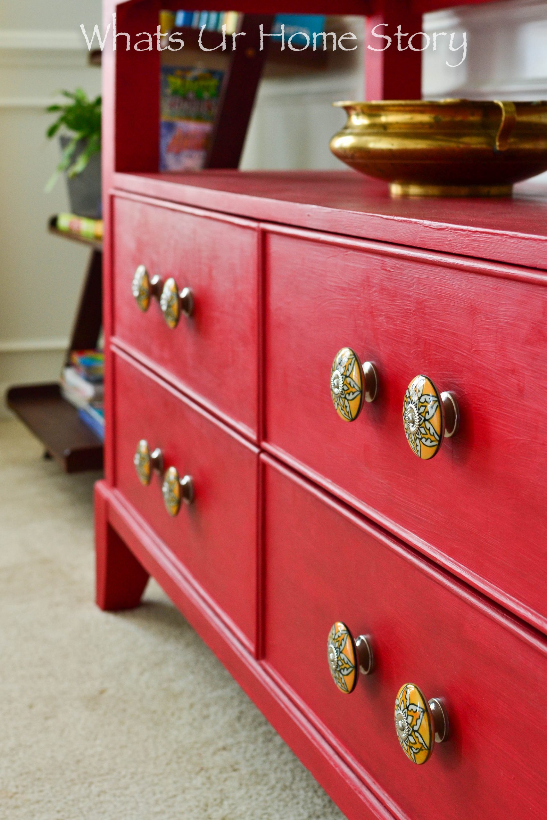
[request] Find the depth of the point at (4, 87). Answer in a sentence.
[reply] From the viewpoint of this photo, the point at (4, 87) is 99.3 in away.
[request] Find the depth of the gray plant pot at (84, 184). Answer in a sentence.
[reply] From the viewpoint of this photo, the gray plant pot at (84, 184) is 86.9 in away.
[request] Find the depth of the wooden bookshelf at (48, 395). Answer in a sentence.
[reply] From the viewpoint of this photo, the wooden bookshelf at (48, 395) is 93.3 in away.
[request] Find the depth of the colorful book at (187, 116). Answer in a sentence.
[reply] From the viewpoint of this photo, the colorful book at (187, 116) is 79.4 in away.
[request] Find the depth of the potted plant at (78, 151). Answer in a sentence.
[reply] From the viewpoint of this photo, the potted plant at (78, 151) is 86.1 in away.
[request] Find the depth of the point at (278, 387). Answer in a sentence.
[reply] From the viewpoint of this photo, the point at (278, 387) is 52.8 in away.
